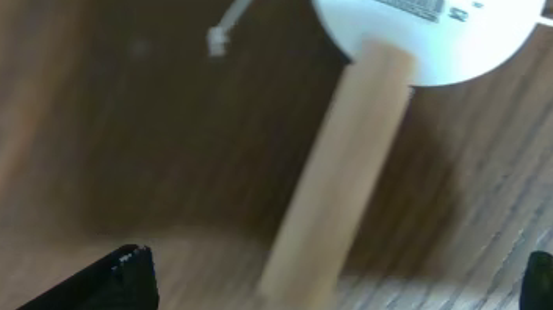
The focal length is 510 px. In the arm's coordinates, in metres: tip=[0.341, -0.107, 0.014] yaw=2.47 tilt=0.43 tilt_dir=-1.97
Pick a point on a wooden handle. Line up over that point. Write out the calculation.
Wooden handle: pixel (343, 173)
Going straight down, the gripper lands at: (342, 258)
Error right in the picture ≈ 0.001 m
Error up in the picture ≈ 0.020 m
Picture right, in the arm's axes = (cos(yaw), sin(yaw)) = (cos(2.47), sin(2.47)) = (-0.783, 0.622)
Picture up, in the arm's axes = (-sin(yaw), cos(yaw)) = (-0.622, -0.783)
Move = error right * picture right + error up * picture up = 0.001 * (-0.783, 0.622) + 0.020 * (-0.622, -0.783) = (-0.013, -0.015) m
Target = tip + move = (0.341, -0.107) + (-0.013, -0.015) = (0.328, -0.122) m
Distance to move = sqrt((-0.013)^2 + (-0.015)^2) = 0.01985 m
Already lined up (within 0.02 m)? 0.01985 < 0.02, so yes
